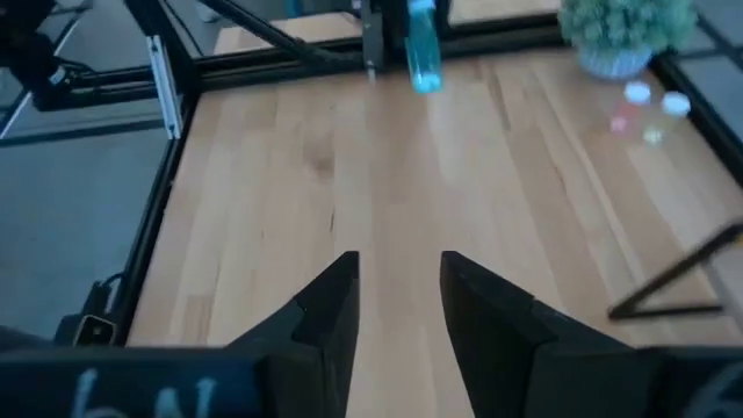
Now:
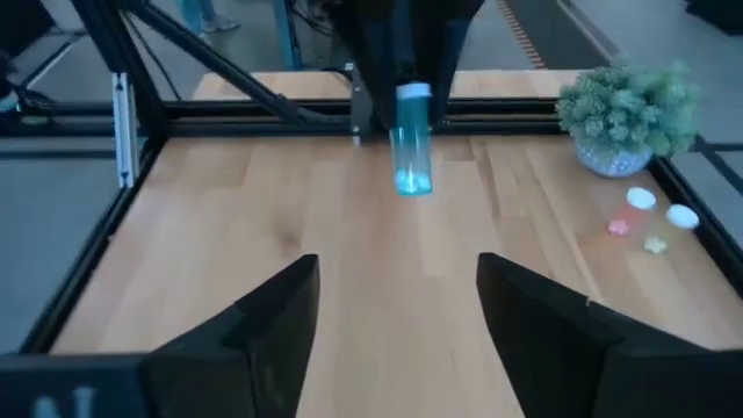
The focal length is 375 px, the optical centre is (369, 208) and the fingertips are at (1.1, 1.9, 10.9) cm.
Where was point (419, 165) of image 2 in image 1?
[431, 67]
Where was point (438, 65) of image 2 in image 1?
out of view
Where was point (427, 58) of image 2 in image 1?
out of view
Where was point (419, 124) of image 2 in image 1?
[429, 33]
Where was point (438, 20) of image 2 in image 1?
out of view
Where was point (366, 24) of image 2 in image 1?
out of view
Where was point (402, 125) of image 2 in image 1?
[414, 34]
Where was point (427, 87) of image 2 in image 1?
[432, 1]
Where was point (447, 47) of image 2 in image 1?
out of view
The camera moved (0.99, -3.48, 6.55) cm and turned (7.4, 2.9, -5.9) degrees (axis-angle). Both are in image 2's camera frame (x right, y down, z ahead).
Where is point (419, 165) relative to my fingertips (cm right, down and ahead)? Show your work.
Match in image 1: (431, 67)
Lens distortion: small
Without the rotation = (431, 67) rotated by (-7.4, -2.9, 5.9) degrees = (421, 127)
Shift in y = 127 − 165 = -38 px
Pixels from centre = 127 − 208 = -81 px
Depth = (focal length × move down − pixels from centre × move ahead) ÷ shift = (375 × (-3.48) − (-81) × 6.55) ÷ (-38) = (-1305 − (-530.55)) ÷ (-38) = -774.45 ÷ (-38) = 20.4 cm
Right of the camera = (x − centre x) × depth ÷ focal length = (419 − 369) × 20.4 ÷ 375 = 2.7 cm
Down from the camera = (y − centre y) × depth ÷ focal length = (165 − 208) × 20.4 ÷ 375 = -2.3 cm
Offset = (right, down, depth) − fingertips = (2.7, -2.3, 20.4) − (1.1, 1.9, 10.9) = (1.6, -4.2, 9.5) cm
Between the fingers? no
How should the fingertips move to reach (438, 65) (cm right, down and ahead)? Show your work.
Match in image 1: out of view, so can't triangulate
Estimated depth ≈ 20.1 cm
Right of the camera = (x − centre x) × depth ÷ focal length = (438 − 369) × 20.1 ÷ 375 = 3.7 cm
Down from the camera = (y − centre y) × depth ÷ focal length = (65 − 208) × 20.1 ÷ 375 = -7.7 cm
Offset = (right, down, depth) − fingertips = (3.7, -7.7, 20.1) − (1.1, 1.9, 10.9) = (2.6, -9.6, 9.2) cm
Between the fingers? no
